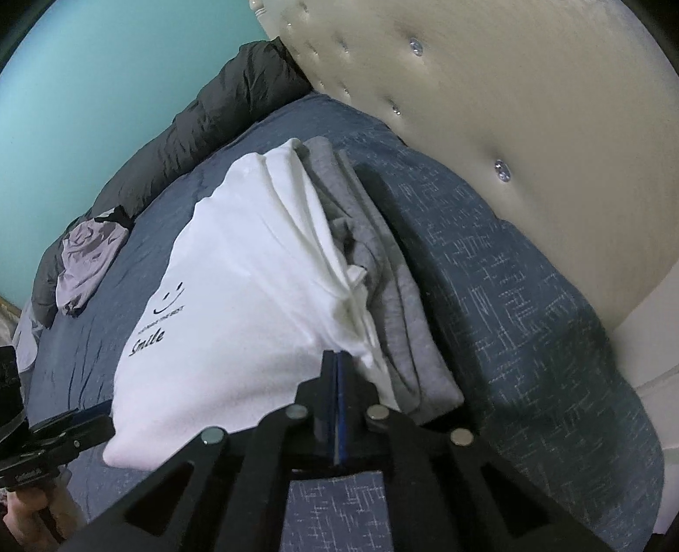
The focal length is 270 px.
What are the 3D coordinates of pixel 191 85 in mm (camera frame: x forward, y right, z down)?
(768, -612, -808)

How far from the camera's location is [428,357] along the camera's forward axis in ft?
0.409

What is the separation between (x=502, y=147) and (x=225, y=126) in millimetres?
767

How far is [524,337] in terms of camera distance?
0.131 meters

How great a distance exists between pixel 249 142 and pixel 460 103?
0.614 metres

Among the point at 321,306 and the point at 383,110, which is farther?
the point at 383,110

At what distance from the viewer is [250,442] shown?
0.059m

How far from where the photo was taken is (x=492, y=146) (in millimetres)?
166

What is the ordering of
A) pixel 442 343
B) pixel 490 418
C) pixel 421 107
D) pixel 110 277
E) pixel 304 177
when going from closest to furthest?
1. pixel 490 418
2. pixel 442 343
3. pixel 304 177
4. pixel 421 107
5. pixel 110 277

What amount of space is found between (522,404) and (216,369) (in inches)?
6.60

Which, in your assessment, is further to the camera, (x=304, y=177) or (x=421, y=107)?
(x=421, y=107)

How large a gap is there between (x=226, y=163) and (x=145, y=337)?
23.70 inches

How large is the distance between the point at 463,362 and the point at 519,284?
0.067m

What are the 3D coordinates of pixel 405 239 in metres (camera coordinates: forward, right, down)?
(0.223, 0.057, -0.031)

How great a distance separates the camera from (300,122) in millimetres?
538

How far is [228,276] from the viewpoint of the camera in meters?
0.168

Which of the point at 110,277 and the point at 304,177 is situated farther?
the point at 110,277

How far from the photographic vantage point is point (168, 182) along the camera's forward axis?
0.730 m

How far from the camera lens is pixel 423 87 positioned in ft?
0.663

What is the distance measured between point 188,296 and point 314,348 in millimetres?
117

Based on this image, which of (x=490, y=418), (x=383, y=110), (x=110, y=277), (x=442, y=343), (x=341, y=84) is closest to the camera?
(x=490, y=418)

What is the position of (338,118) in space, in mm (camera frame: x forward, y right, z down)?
(454, -1, -306)

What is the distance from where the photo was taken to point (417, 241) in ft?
0.709
